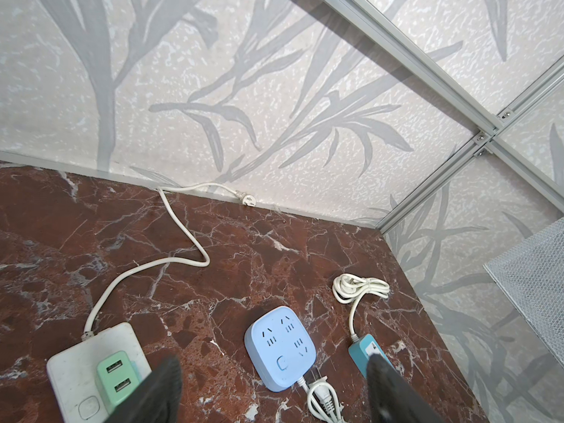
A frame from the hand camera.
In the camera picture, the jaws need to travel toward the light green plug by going down.
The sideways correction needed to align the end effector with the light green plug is 5.6 inches left.
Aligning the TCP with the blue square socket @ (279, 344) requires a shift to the right.
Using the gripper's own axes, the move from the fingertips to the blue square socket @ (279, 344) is 0.4 inches right, 9.4 inches down and 8.2 inches forward.
